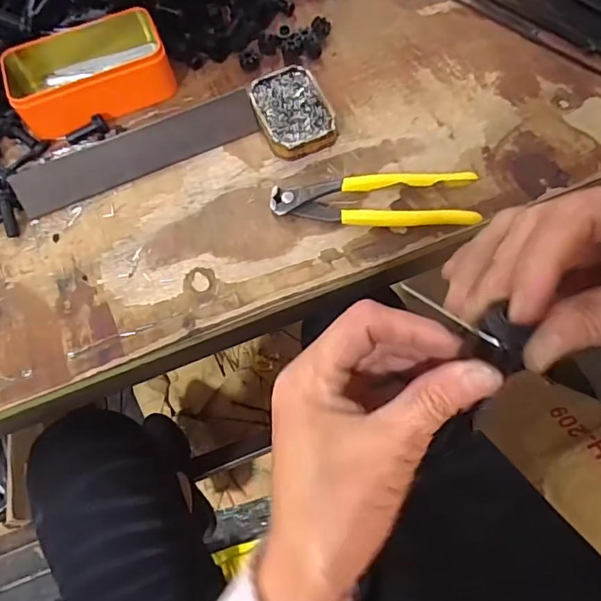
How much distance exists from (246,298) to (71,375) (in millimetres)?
144

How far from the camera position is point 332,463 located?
20.7cm

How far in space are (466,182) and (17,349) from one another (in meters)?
0.379

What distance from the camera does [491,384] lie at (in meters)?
0.202

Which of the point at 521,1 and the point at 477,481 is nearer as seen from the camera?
the point at 477,481

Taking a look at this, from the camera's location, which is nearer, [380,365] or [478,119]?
[380,365]

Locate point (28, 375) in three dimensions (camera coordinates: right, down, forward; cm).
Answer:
(-20.7, 5.7, 38.6)

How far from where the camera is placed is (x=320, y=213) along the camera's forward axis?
426 mm

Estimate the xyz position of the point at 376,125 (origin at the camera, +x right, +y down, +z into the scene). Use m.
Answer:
(0.068, -0.158, 0.457)

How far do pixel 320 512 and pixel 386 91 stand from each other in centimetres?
39.2

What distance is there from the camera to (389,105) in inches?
18.25

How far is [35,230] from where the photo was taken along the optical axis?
17.26 inches

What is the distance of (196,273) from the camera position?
41.1 centimetres

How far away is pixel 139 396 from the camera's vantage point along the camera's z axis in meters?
1.087

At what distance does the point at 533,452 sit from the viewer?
76.1 cm

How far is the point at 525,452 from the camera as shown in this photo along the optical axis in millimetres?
765

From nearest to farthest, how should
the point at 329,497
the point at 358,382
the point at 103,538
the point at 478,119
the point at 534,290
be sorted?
the point at 534,290
the point at 329,497
the point at 358,382
the point at 103,538
the point at 478,119

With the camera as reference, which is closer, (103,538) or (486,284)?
(486,284)

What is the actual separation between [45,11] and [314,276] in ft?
1.317

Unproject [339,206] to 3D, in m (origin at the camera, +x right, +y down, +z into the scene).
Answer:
(0.033, -0.079, 0.429)

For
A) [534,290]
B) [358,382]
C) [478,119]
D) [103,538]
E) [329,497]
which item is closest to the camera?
[534,290]

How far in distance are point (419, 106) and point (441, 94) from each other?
0.024 m

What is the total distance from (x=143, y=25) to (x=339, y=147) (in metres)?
0.226
